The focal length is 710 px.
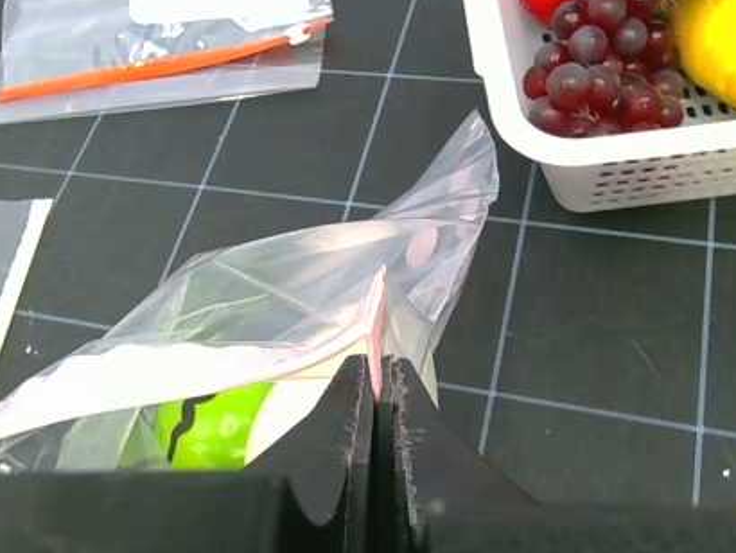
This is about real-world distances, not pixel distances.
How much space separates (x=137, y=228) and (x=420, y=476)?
0.414m

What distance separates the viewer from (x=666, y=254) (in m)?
0.385

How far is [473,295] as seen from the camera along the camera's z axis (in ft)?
1.299

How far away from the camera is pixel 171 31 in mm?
535

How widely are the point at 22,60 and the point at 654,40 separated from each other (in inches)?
18.27

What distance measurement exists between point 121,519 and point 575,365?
0.355 meters

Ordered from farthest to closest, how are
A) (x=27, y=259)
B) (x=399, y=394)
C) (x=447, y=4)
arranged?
(x=447, y=4), (x=27, y=259), (x=399, y=394)

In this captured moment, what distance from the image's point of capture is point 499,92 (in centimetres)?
32.9

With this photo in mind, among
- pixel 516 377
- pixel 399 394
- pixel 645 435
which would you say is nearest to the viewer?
pixel 399 394

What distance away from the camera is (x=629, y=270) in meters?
0.385

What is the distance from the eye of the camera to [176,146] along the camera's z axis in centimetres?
49.2

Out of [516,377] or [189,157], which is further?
[189,157]

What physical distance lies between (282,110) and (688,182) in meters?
0.268

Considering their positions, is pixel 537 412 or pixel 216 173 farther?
pixel 216 173

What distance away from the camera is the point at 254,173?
468 millimetres

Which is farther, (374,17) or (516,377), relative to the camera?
(374,17)

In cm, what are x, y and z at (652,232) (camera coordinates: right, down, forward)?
(16.1, -2.5, 39.3)

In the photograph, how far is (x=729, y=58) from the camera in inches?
14.66

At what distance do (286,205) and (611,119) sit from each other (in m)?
0.206

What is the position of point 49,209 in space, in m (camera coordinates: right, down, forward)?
(-0.217, -0.046, 0.486)

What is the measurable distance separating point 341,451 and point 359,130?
39.4 cm

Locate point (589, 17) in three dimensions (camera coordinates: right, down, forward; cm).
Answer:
(11.9, -13.9, 37.5)

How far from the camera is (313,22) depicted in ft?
1.671
